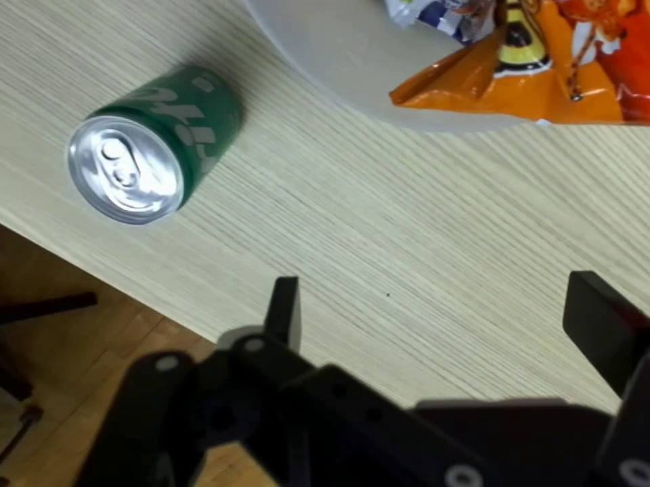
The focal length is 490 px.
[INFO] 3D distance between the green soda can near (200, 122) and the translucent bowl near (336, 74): 3 in
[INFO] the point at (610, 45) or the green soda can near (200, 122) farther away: the green soda can near (200, 122)
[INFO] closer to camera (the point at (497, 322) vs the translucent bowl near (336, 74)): the translucent bowl near (336, 74)
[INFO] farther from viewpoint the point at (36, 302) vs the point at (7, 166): the point at (36, 302)
